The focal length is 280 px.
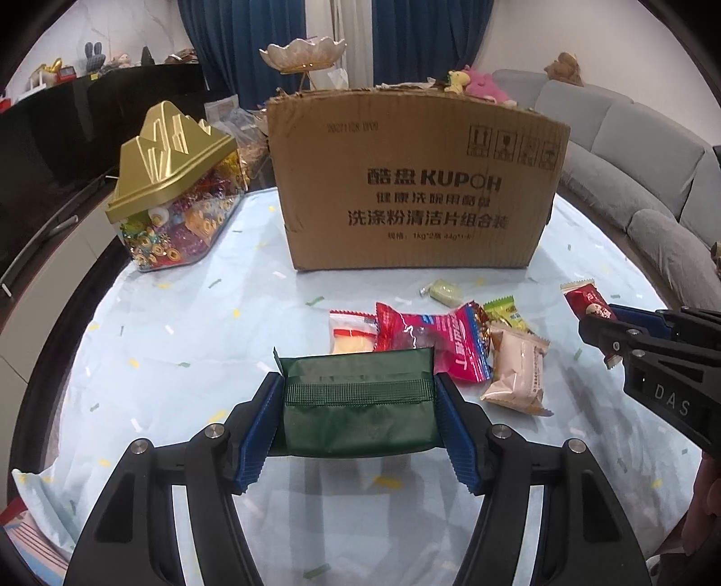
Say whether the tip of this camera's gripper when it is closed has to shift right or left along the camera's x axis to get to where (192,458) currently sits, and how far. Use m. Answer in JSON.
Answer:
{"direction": "left", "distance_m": 0.045}

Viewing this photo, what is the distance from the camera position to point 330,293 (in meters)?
0.23

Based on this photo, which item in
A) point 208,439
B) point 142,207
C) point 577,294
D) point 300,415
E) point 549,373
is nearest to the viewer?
point 208,439

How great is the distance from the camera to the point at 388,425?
0.324 feet

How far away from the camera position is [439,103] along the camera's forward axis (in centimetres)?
13.8

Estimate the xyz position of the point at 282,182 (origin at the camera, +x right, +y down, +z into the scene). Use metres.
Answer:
(-0.054, -0.090, 0.182)

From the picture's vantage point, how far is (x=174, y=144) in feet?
0.74

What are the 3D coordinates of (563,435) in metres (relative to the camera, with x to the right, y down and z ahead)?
(0.134, 0.084, 0.129)

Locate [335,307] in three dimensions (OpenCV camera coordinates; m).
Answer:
(-0.017, 0.001, 0.217)

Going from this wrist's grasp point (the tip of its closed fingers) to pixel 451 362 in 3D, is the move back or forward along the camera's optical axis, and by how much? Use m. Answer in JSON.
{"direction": "forward", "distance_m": 0.024}

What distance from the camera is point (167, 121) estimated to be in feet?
0.70

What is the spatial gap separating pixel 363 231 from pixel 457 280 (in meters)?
0.09

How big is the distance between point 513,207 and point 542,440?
177 mm

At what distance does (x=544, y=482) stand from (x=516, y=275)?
0.720ft

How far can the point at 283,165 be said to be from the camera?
172 mm

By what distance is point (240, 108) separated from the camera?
0.49 meters

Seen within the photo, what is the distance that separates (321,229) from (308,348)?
0.09 m

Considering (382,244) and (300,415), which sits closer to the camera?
(300,415)

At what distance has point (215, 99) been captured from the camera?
155.9 cm

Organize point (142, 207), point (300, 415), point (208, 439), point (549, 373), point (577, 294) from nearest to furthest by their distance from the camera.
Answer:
point (208, 439) → point (300, 415) → point (577, 294) → point (549, 373) → point (142, 207)

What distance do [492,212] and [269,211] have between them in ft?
0.89

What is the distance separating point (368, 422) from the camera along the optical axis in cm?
10.0

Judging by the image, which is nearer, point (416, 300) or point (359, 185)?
point (359, 185)

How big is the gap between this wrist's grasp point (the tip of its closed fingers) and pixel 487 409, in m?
0.09

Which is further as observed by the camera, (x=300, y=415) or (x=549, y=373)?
(x=549, y=373)

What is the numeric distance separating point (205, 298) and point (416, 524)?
24.4 cm

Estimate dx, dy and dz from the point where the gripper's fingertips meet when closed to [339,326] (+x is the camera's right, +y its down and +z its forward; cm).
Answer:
(-1.3, -2.1, 6.7)
